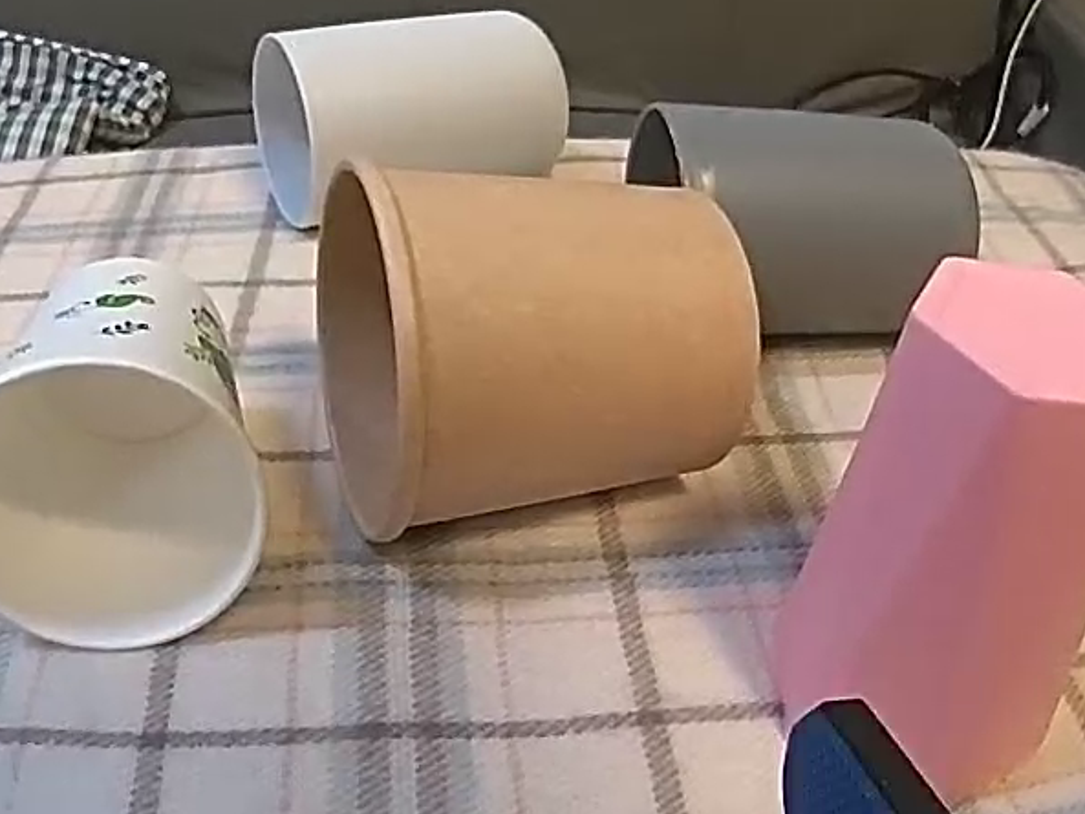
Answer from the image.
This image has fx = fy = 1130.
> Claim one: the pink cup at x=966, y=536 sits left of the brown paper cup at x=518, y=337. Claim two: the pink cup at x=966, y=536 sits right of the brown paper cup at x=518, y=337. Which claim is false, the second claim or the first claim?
the first claim
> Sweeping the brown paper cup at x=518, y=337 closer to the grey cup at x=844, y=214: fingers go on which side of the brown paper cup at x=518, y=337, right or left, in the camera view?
left
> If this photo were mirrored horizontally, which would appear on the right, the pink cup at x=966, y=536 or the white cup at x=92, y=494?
the white cup
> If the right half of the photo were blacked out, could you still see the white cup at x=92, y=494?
yes
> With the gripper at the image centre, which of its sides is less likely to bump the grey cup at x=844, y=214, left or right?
left
